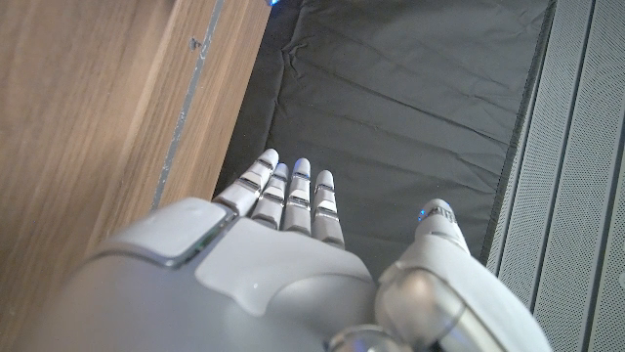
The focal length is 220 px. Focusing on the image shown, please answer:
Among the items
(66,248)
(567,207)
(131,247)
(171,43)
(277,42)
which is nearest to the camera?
(131,247)

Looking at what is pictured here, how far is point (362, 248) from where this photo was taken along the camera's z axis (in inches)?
24.21

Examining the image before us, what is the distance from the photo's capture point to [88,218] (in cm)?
17.8

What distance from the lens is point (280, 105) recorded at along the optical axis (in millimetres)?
564

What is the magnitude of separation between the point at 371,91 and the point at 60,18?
0.60 metres

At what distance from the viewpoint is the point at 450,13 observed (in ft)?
2.14

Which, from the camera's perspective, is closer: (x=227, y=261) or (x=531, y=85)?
(x=227, y=261)

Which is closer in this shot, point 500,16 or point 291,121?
point 291,121

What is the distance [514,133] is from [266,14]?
82.5 centimetres

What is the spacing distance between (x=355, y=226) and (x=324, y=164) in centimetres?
18.3

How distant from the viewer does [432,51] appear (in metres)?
0.65

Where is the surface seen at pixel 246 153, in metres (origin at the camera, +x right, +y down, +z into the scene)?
(-0.176, -0.071, 0.547)

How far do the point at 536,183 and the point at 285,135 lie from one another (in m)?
1.48

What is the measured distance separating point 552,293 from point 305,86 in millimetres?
1596

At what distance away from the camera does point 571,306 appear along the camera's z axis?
115.4cm

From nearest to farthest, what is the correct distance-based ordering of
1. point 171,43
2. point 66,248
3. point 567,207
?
point 66,248, point 171,43, point 567,207

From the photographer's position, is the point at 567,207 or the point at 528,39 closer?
the point at 528,39

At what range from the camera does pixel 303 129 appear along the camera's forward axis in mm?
577

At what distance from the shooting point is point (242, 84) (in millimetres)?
495

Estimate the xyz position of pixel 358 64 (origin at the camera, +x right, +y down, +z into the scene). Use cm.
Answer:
(11.9, -30.8, 60.5)

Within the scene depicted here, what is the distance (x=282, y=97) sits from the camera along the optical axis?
22.25 inches

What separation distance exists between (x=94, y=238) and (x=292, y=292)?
228mm

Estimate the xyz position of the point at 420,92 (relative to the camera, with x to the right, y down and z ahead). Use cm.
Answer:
(30.9, -25.0, 64.3)
